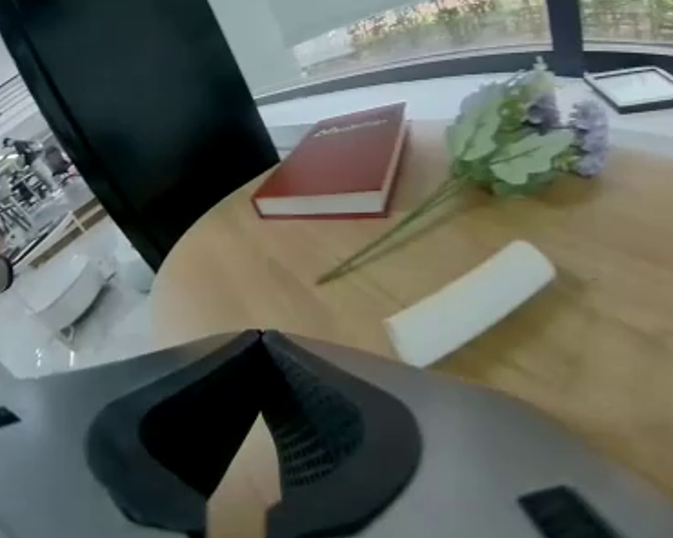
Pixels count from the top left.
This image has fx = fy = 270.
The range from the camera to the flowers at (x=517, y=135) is 0.21 meters.
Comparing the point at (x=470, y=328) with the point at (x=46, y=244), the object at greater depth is the point at (x=46, y=244).
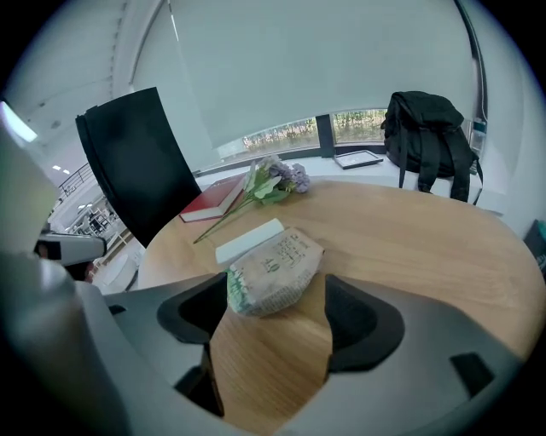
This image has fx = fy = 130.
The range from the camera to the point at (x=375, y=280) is 0.11 meters.
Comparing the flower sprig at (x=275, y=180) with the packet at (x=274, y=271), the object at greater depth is the flower sprig.
